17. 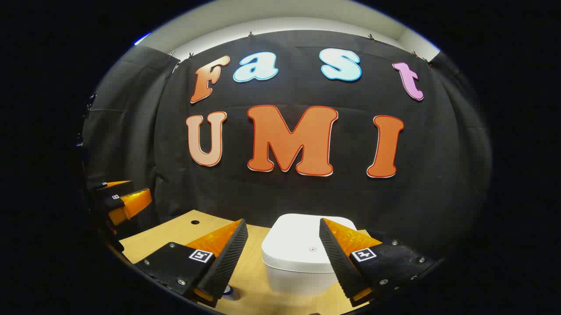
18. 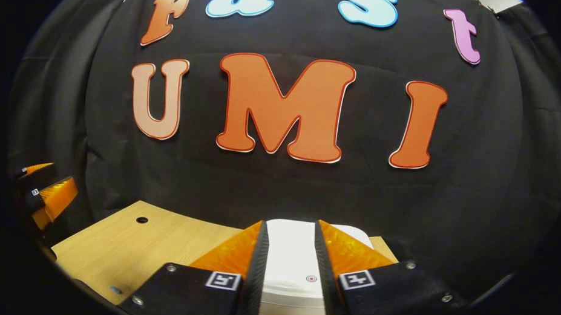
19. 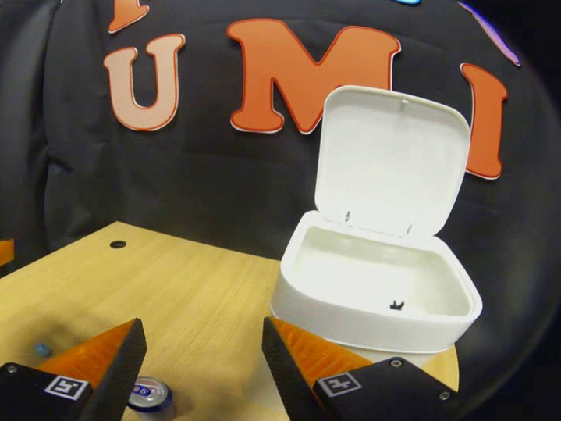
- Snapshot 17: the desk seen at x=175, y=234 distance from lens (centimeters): 45.7
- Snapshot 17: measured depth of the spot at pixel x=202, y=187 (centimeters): 68.6
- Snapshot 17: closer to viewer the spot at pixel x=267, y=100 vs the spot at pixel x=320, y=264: spot at pixel x=320, y=264
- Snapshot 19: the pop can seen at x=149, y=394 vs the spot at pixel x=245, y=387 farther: spot at pixel x=245, y=387
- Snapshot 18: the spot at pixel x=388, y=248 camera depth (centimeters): 55.1
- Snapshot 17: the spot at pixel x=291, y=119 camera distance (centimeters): 51.8
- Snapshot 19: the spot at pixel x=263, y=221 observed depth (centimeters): 61.9
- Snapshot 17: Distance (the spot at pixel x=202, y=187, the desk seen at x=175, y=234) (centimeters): 35.1
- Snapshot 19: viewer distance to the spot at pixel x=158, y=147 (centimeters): 58.0
